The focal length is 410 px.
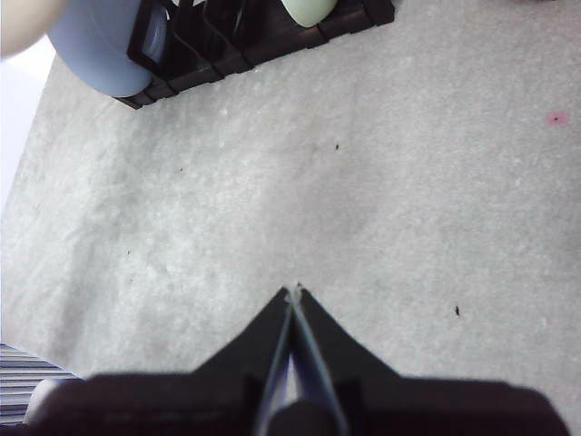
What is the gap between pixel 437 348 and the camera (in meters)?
0.260

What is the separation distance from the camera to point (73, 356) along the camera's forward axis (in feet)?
1.688

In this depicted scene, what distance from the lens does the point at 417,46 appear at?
33.3 centimetres

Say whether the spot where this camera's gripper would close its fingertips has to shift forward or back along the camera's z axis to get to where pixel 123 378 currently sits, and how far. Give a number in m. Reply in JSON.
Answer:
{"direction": "back", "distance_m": 0.077}

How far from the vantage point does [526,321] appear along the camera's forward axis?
23.6 centimetres

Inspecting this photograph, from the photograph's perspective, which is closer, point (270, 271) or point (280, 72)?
point (270, 271)

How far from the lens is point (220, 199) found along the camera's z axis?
430 millimetres

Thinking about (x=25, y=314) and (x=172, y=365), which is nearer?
(x=172, y=365)

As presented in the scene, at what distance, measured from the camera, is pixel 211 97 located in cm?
49.2

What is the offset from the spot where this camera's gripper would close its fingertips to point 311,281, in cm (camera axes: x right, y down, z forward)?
(1.2, 2.7, 19.8)

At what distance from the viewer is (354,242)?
318 millimetres

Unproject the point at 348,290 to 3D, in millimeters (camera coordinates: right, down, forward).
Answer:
(38, 56, 310)

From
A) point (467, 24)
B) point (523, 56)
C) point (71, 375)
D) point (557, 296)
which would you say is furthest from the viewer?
point (71, 375)

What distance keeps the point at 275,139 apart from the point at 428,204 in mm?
175

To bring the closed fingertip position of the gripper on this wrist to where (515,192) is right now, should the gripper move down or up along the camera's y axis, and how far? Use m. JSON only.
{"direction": "up", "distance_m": 0.041}

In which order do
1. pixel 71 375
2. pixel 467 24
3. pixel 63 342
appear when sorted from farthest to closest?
pixel 63 342 > pixel 71 375 > pixel 467 24

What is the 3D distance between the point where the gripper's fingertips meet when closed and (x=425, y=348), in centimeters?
16.6

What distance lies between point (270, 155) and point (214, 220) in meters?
0.091

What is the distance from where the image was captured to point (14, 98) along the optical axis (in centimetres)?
91.4

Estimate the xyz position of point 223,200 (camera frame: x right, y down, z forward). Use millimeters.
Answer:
(-77, -17, 425)

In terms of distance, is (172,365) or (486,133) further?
(172,365)

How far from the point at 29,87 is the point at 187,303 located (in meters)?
0.807

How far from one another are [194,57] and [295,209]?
0.262 m

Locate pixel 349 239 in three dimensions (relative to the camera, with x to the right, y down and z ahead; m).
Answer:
(0.041, 0.018, 0.321)

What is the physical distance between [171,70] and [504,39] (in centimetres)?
39.5

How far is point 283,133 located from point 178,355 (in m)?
0.241

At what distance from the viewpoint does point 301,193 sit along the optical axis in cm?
36.5
